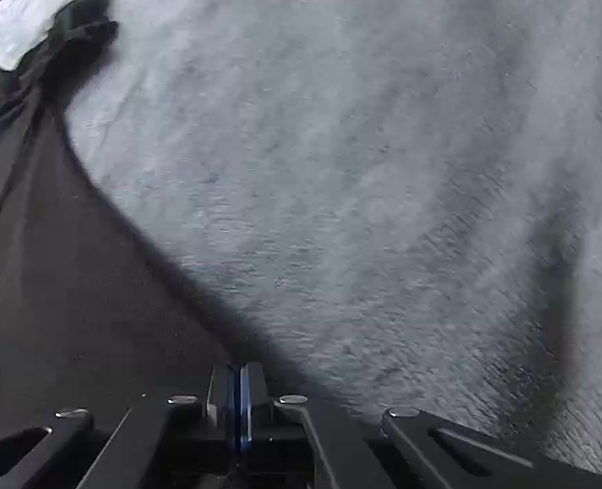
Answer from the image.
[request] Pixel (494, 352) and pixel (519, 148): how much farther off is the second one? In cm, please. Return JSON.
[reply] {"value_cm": 2}
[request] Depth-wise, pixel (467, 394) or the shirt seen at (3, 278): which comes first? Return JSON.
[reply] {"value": "pixel (467, 394)"}
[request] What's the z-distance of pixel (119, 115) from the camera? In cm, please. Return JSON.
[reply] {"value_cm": 29}
